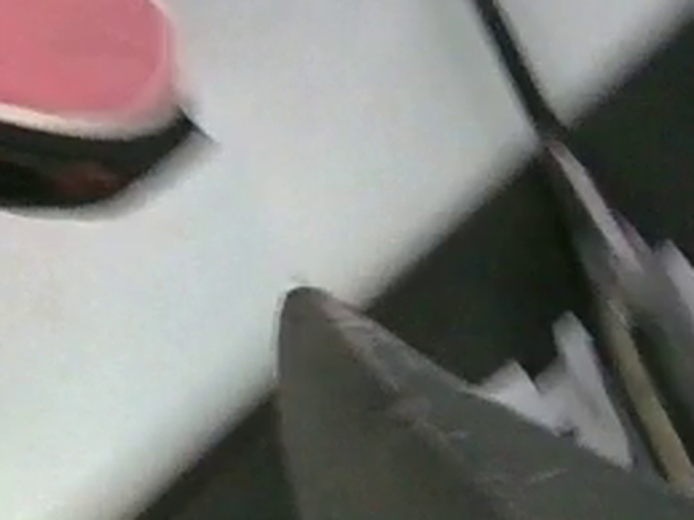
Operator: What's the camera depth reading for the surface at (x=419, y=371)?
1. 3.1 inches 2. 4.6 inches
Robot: 2. 4.6 inches
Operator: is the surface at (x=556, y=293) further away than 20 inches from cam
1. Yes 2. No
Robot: 2. No
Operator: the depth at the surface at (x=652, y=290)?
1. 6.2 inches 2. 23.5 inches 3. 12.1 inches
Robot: 3. 12.1 inches
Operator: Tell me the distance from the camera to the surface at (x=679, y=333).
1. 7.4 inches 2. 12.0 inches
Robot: 2. 12.0 inches
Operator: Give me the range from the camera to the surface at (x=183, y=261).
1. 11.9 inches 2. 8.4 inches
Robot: 1. 11.9 inches
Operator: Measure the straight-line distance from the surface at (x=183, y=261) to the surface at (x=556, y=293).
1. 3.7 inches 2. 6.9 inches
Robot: 1. 3.7 inches
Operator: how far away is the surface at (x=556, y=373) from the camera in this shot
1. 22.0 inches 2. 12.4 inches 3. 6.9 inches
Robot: 2. 12.4 inches
